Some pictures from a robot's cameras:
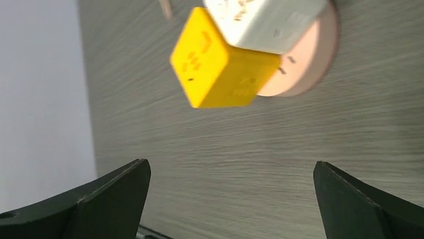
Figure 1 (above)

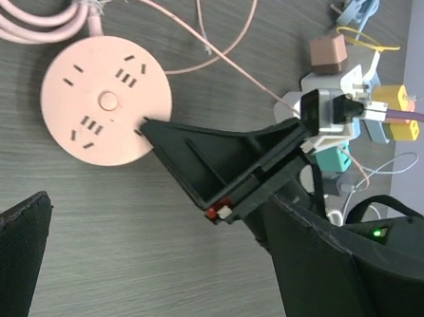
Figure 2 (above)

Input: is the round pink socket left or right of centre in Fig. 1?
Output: Right
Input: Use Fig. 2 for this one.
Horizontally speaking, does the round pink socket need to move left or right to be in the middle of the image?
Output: Right
